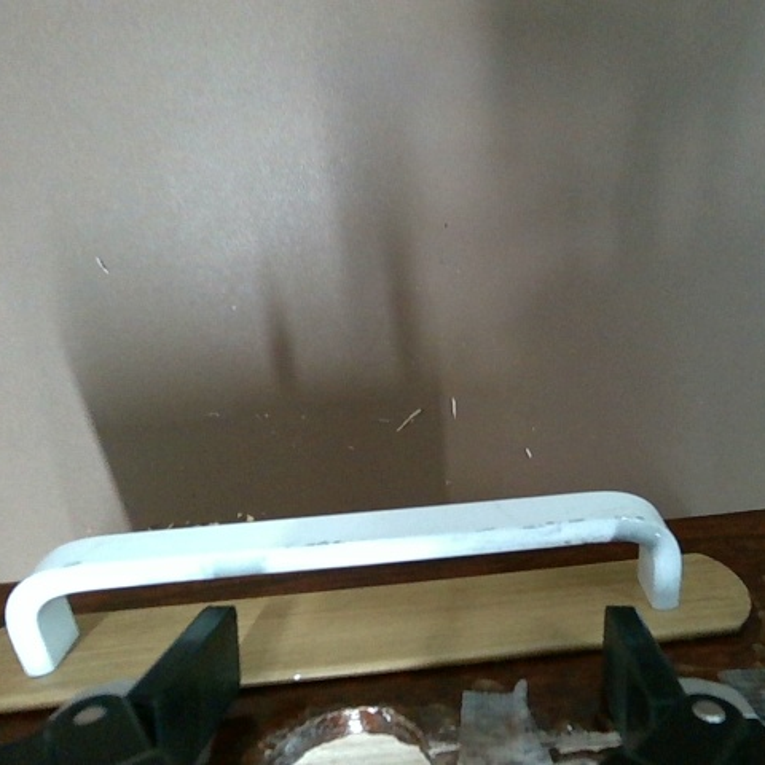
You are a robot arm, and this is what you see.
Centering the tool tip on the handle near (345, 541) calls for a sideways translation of 2 centimetres to the left.
